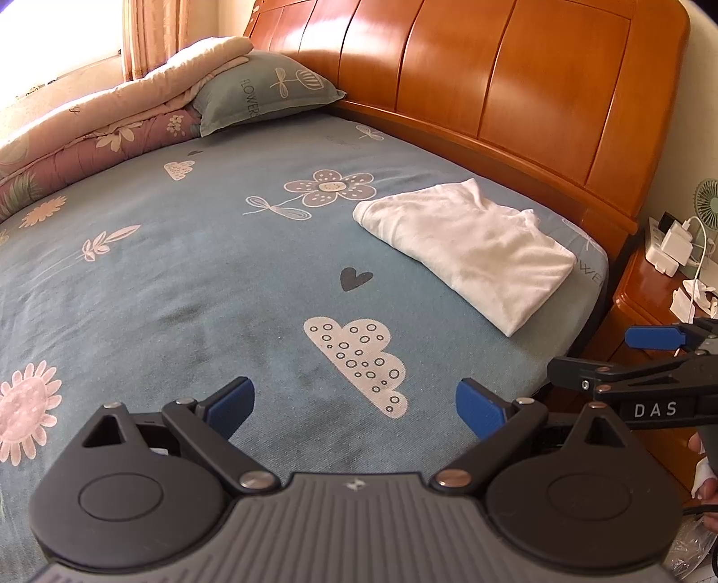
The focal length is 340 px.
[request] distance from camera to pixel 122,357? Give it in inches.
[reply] 11.2 inches
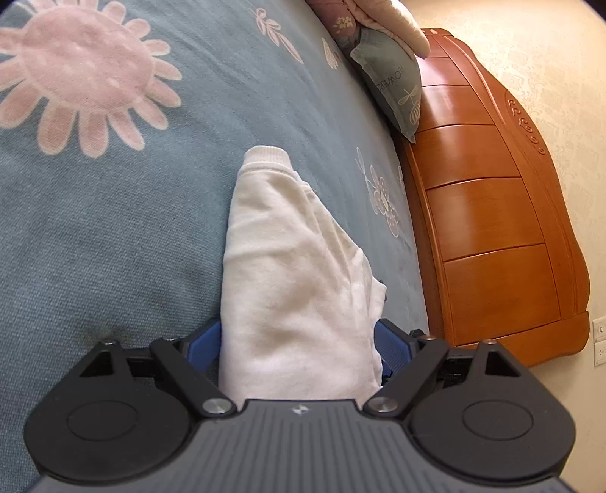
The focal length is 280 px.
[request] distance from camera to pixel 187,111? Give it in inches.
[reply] 6.2 inches
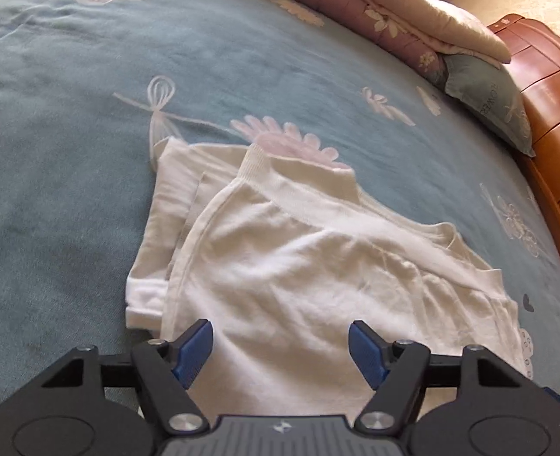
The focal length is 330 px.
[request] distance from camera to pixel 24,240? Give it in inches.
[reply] 6.2 inches
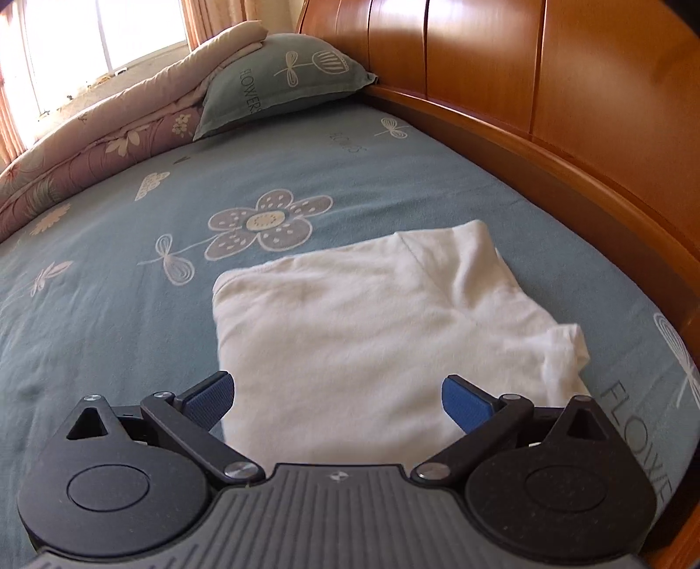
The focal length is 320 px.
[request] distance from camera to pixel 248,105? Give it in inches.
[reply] 24.5 inches
